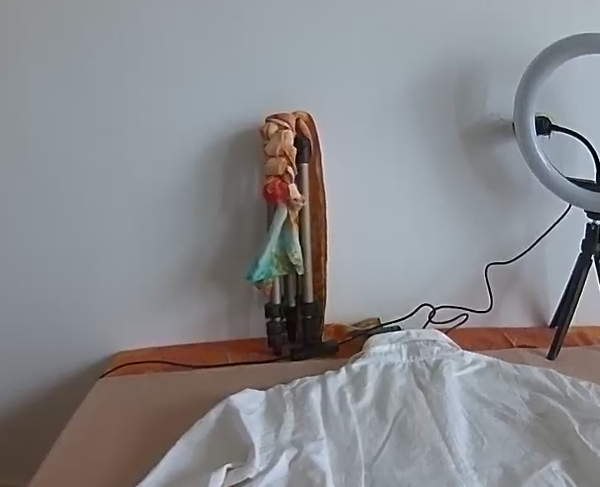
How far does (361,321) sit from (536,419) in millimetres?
323

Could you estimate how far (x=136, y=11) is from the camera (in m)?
0.643

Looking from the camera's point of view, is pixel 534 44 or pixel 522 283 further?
pixel 522 283

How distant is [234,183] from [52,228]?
0.952ft

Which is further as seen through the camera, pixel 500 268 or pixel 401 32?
pixel 500 268

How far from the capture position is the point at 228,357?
2.308 feet

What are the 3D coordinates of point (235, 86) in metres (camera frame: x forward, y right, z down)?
(0.673, -0.087, -0.219)

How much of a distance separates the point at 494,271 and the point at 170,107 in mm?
530

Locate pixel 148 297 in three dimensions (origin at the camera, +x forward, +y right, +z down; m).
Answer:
(0.747, -0.230, 0.076)

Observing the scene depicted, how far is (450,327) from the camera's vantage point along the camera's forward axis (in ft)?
2.489

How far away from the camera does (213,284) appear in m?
0.742

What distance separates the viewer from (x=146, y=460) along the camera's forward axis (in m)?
0.478

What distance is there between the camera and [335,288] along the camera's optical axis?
746 mm

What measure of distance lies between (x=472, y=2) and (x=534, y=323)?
511 millimetres

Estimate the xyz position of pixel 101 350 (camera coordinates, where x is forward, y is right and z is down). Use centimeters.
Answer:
(76.8, -32.4, 16.2)

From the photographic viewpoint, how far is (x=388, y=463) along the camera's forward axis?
1.433 feet

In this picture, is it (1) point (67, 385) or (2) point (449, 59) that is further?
(1) point (67, 385)

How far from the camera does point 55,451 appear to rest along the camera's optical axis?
49.4 cm

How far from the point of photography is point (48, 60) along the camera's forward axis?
655 mm

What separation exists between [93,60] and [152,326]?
1.360ft

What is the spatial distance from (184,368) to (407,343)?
1.010 feet
